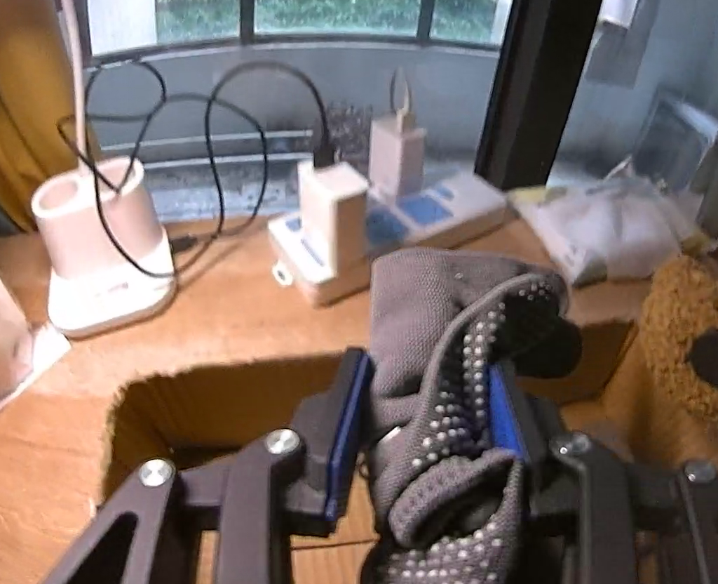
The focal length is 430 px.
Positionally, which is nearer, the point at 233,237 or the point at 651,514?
the point at 651,514

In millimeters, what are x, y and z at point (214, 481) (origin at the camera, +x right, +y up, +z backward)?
(-30, -38, -77)

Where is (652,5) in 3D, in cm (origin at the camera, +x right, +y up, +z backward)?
(135.4, 136.0, -134.1)

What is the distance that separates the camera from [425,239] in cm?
30.4

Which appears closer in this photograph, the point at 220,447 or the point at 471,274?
the point at 471,274

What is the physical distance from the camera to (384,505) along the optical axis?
9.0 cm

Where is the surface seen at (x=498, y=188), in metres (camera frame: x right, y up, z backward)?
(0.160, 0.119, -0.466)

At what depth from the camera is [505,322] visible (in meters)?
0.114

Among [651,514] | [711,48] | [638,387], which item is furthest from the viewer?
[711,48]

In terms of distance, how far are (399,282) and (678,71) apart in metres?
2.257

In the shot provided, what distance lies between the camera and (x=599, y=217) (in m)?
0.316

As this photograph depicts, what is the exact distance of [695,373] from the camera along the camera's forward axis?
11.1 centimetres

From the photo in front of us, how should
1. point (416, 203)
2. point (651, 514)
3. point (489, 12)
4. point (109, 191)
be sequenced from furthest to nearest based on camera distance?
point (489, 12) > point (416, 203) > point (109, 191) > point (651, 514)

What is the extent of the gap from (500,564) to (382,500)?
0.100 ft

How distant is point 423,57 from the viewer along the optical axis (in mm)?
423

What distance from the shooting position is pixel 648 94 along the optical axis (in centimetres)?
166.7

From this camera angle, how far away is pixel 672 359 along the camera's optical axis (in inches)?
4.79

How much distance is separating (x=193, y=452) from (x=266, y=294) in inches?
4.88

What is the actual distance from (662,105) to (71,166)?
238.7 centimetres

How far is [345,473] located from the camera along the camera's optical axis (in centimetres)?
8.4

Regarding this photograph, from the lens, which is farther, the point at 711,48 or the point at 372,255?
the point at 711,48

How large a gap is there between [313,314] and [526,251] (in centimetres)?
18.2

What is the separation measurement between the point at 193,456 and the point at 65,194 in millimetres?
195
